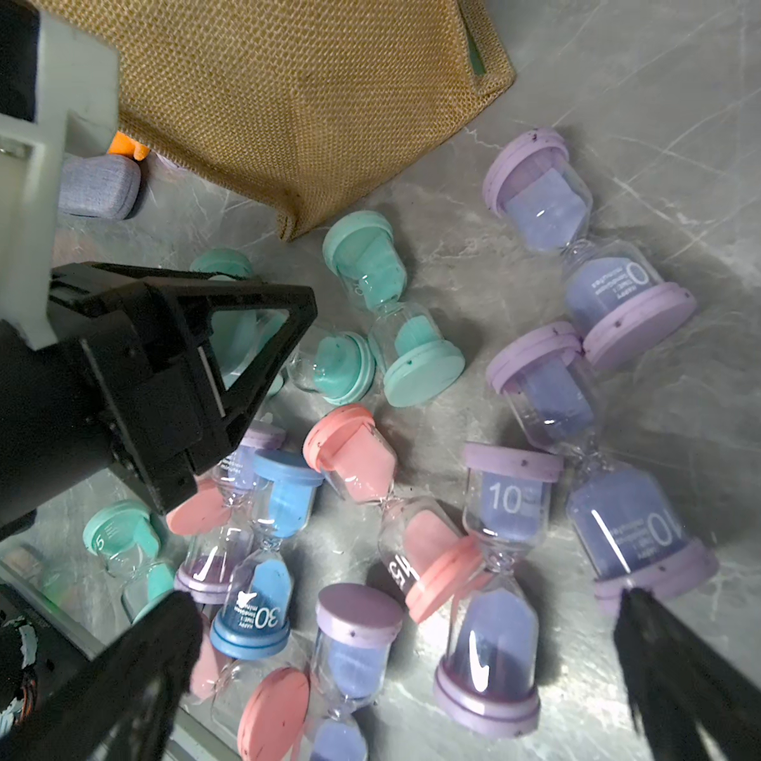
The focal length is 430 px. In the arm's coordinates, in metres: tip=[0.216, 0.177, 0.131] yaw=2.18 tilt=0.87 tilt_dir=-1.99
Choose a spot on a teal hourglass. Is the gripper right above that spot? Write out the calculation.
Teal hourglass: at (337, 364)
Spot straight below the gripper: (527, 555)
Gap right in the image ≈ -0.101 m
Gap up in the image ≈ 0.091 m
Image right, in the arm's axes = (cos(yaw), sin(yaw)) = (cos(2.18), sin(2.18)) = (-0.572, 0.820)
Image up, in the arm's axes = (-sin(yaw), cos(yaw)) = (-0.820, -0.572)
Move = gap right × image right + gap up × image up = -0.101 × (-0.572, 0.820) + 0.091 × (-0.820, -0.572) = (-0.017, -0.135) m
Target = tip + move = (0.216, 0.177) + (-0.017, -0.135) = (0.199, 0.042) m
Distance to move = √((-0.017)² + (-0.135)²) = 0.136 m
Lined up (within 0.02 m)? 0.136 ≥ 0.02, so no
